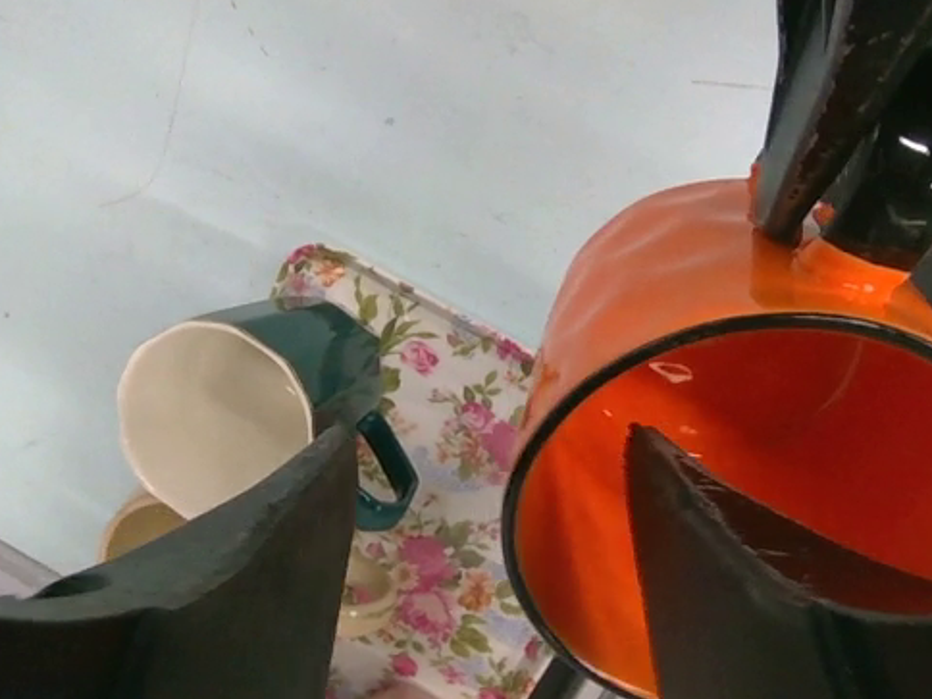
1. Of the two ends of the x-interval covering the dark green mug at [330, 357] and the orange mug at [649, 330], which, right or left, is set by the orange mug at [649, 330]?
right
2. If this photo were rotated 180 degrees, would the shiny black handle end up right of centre?
no
3. From the camera's view, the orange mug at [649, 330] is not on which side of the dark green mug at [330, 357]: left or right?
left
4. Suppose a toy car drives from the shiny black handle straight to the photo's left side. Does it have to cross the middle of the photo?
yes
5. If this were one lens of a stereo pair, which would show the smaller disparity between left and right images: the dark green mug at [330, 357] or the shiny black handle?
the dark green mug
